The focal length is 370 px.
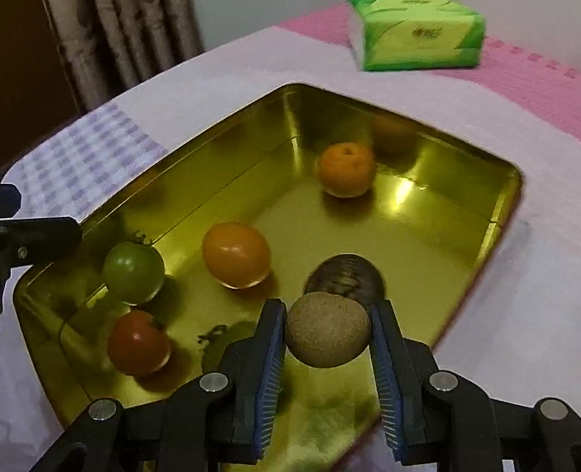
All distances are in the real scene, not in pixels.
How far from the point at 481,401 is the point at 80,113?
1.216 meters

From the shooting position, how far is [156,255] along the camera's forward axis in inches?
7.79

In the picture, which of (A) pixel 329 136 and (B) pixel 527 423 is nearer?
(B) pixel 527 423

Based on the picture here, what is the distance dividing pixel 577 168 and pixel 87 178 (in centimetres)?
41.2

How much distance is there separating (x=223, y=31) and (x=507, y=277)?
99.5cm

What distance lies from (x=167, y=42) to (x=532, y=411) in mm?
1209

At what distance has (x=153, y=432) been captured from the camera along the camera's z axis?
2.77 inches

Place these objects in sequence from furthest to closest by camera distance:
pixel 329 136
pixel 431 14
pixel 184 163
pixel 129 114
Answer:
pixel 129 114
pixel 431 14
pixel 329 136
pixel 184 163

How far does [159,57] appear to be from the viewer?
1.006 m

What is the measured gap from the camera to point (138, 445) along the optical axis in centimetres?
6.8

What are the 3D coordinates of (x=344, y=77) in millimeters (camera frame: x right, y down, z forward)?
(52, -157, 344)

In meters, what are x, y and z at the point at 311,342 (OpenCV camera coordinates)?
(0.006, 0.031, 0.107)

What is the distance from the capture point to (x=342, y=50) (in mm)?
391

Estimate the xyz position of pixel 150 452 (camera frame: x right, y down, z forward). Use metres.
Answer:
(-0.032, 0.048, 0.069)

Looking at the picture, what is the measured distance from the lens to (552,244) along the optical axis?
188 millimetres

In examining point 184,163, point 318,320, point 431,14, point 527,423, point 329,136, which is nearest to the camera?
point 527,423

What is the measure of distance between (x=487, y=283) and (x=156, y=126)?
30.8 centimetres

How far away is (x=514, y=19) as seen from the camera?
344mm

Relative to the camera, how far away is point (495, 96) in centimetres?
29.5

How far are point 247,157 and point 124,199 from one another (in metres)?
0.095

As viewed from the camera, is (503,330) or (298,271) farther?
(298,271)

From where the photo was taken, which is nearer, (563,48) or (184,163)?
(184,163)

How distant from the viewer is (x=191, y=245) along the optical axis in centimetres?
22.8
